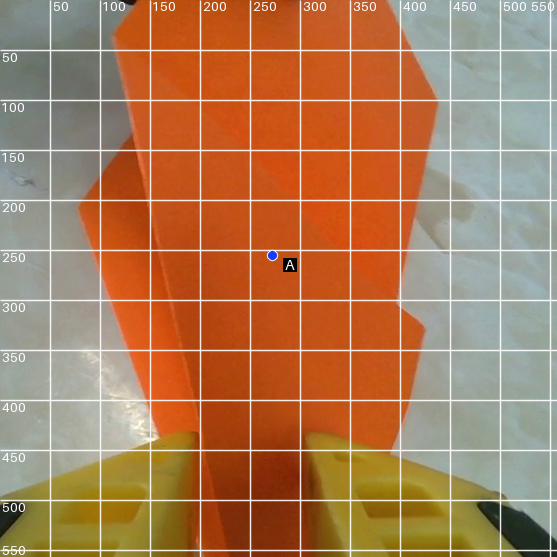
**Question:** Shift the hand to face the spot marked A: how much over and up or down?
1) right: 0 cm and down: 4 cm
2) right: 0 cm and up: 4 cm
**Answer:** 2)

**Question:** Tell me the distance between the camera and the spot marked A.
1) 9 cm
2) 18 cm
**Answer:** 1)

